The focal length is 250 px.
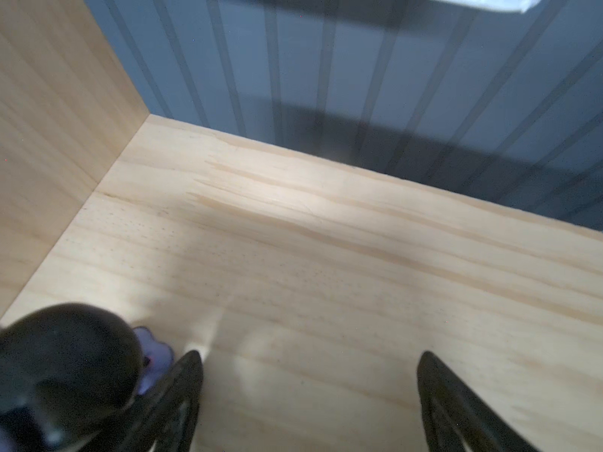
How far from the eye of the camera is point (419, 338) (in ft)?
0.351

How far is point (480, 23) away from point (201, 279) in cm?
27.7

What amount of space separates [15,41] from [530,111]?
37.8 centimetres

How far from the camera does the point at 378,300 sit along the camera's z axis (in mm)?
113

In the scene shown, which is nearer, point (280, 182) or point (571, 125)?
point (280, 182)

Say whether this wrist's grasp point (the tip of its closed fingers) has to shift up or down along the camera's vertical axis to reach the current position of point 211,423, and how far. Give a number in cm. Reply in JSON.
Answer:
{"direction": "down", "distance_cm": 1.9}

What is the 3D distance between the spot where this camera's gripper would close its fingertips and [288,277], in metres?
0.035

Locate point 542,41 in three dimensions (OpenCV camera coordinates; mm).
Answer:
(202, -145, 201)

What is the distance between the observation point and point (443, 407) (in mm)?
77

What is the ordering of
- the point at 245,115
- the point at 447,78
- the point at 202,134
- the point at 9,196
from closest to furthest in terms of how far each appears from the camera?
the point at 9,196 → the point at 202,134 → the point at 447,78 → the point at 245,115

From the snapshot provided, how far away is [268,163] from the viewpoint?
14.2 centimetres

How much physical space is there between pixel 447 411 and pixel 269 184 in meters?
0.112

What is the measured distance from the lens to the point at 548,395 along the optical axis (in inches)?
3.92

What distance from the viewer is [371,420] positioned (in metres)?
0.096

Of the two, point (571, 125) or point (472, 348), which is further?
point (571, 125)

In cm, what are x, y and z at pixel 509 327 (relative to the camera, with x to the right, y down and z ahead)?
(9.2, 4.2, 10.9)

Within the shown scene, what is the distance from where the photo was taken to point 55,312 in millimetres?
67

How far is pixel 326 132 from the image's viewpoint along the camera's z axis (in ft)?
1.119

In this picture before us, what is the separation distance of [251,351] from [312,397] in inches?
1.13

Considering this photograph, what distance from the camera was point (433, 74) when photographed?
243 mm

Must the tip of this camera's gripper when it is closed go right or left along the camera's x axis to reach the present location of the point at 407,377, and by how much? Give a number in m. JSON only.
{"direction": "right", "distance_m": 0.040}

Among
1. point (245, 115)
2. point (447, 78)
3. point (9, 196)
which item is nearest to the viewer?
point (9, 196)

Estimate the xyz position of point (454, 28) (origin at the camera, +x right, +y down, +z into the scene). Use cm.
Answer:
(13.1, -15.9, 20.9)

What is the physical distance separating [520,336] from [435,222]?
0.057 metres

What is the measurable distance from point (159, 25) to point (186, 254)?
10.80 inches

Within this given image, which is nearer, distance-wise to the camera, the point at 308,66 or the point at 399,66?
the point at 399,66

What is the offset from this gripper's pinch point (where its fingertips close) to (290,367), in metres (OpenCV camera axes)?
(-0.007, 0.004, 0.007)
